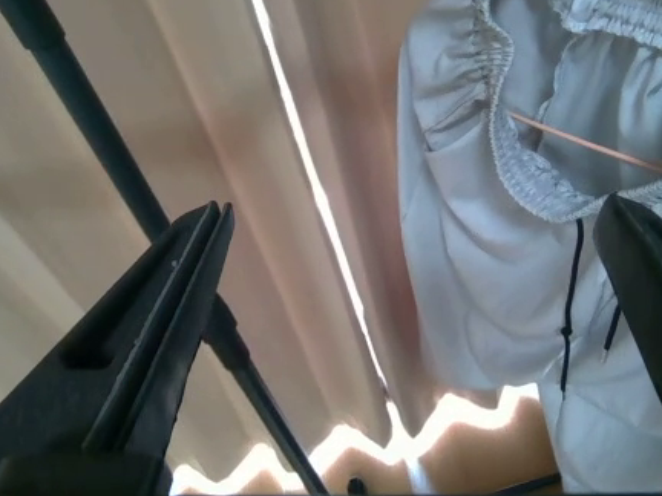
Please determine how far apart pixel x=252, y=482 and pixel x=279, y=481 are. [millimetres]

60 millimetres.

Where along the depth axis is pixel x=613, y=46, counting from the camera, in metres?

0.310 metres.

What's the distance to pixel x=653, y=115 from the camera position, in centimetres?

29.9 centimetres.

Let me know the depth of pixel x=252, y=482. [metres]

1.080 metres.

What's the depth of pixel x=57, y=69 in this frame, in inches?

10.9 inches.

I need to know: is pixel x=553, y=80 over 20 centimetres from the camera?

Yes.

